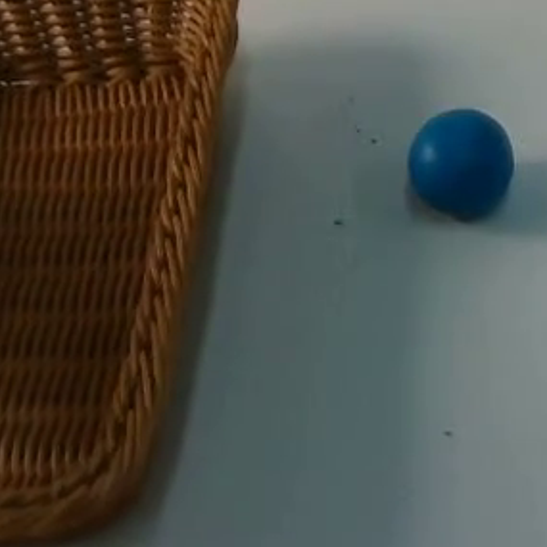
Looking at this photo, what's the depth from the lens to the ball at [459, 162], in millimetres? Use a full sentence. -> In this image, the depth of the ball at [459, 162] is roughly 468 mm.
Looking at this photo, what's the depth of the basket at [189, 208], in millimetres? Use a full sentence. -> In this image, the depth of the basket at [189, 208] is roughly 467 mm.
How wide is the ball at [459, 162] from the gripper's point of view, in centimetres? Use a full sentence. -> For the ball at [459, 162], the width is 4.2 cm.
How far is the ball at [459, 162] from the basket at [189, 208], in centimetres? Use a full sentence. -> A string stretched from the ball at [459, 162] to the basket at [189, 208] would measure 10.9 cm.
